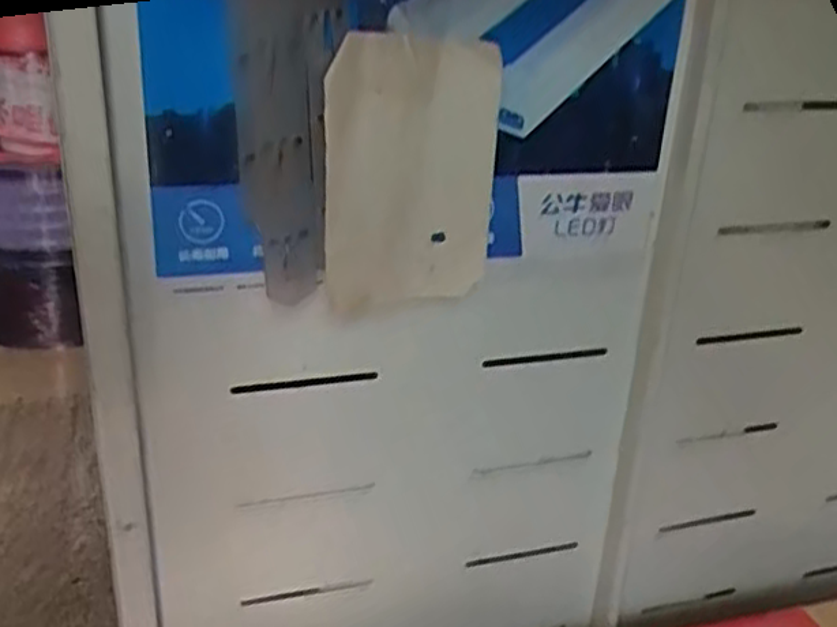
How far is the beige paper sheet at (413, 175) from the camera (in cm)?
47.6
